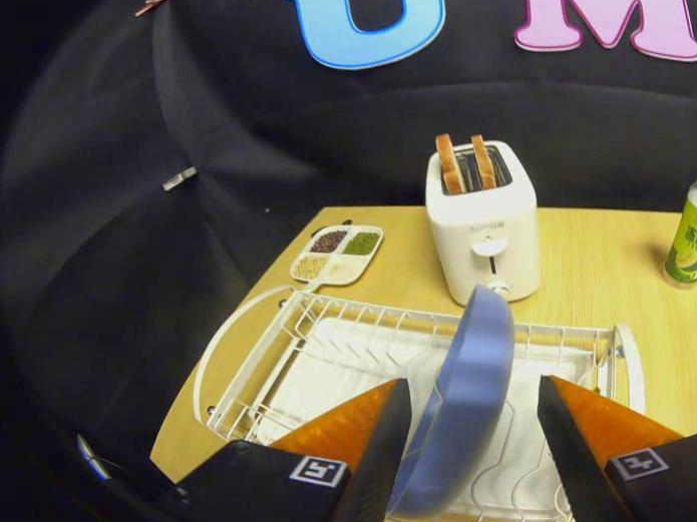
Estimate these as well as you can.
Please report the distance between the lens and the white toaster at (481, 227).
about 30.9 centimeters
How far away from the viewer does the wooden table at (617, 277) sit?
about 33.6 centimeters
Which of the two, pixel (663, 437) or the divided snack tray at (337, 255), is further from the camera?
the divided snack tray at (337, 255)
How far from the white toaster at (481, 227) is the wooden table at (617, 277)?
about 23.7 centimeters
